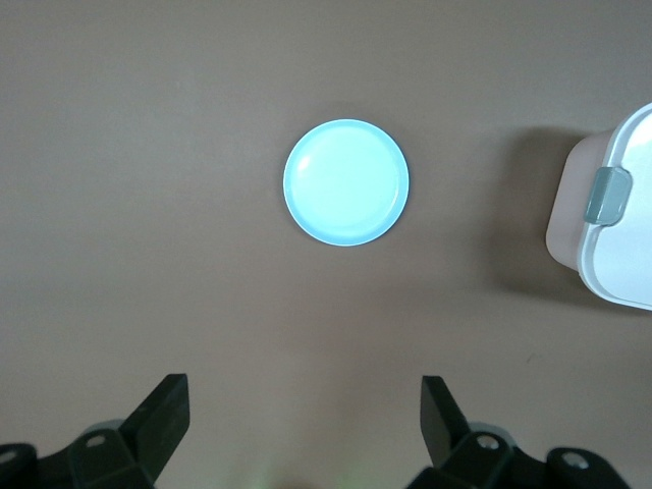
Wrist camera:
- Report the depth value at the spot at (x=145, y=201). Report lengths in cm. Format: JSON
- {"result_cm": 61.4}
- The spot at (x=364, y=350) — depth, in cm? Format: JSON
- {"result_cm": 64.5}
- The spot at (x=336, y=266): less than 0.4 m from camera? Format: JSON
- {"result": false}
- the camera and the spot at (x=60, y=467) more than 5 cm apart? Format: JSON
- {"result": true}
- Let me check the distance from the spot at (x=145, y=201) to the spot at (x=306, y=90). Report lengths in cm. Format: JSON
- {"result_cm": 30.2}
